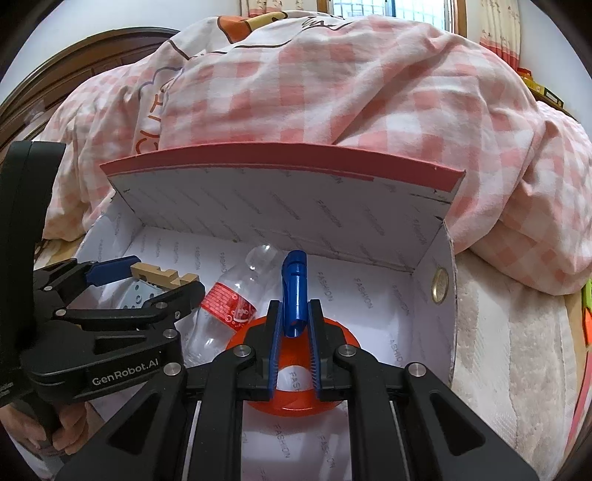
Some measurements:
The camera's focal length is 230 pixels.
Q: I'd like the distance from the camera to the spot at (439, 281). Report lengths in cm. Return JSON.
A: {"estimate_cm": 10.0}
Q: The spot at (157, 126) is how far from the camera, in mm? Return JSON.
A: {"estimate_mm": 179}
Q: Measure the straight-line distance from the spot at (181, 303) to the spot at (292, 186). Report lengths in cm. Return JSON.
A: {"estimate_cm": 9.6}
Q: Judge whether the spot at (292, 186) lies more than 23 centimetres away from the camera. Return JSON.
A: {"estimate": false}
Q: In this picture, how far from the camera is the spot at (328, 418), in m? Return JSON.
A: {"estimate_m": 0.103}
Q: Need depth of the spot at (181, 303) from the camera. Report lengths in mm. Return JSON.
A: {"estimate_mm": 125}
